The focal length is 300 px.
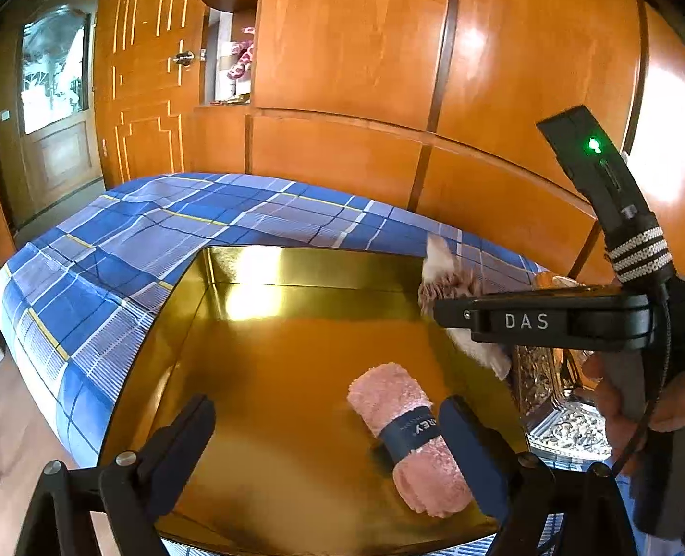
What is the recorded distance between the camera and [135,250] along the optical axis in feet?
1.170

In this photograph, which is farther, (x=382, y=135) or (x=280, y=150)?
(x=280, y=150)

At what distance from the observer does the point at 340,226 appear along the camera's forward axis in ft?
1.507

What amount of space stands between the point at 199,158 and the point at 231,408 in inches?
27.75

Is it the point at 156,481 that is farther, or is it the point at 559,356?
the point at 559,356

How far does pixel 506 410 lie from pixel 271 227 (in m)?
0.388

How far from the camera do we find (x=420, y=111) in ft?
1.509

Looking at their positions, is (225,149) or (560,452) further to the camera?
(225,149)

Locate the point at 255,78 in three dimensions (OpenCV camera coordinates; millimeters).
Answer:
(-176, -440, 513)

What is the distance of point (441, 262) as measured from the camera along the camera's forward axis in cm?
19.8

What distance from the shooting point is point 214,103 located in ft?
2.056

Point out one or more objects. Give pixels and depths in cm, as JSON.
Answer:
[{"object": "blue plaid bed cover", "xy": [137, 247], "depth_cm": 36.4}, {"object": "open gold tin", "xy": [281, 266], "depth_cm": 31.7}, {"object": "rolled pink towel", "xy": [406, 439], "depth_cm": 16.5}]

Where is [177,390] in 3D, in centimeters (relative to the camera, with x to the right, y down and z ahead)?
(-13.8, 9.1, 20.5)

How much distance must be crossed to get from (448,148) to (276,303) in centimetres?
41.5

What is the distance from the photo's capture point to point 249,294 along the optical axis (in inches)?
12.25

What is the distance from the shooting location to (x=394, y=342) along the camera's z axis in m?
0.282

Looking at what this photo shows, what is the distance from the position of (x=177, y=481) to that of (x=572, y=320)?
14.0 centimetres

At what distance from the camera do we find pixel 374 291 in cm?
33.9
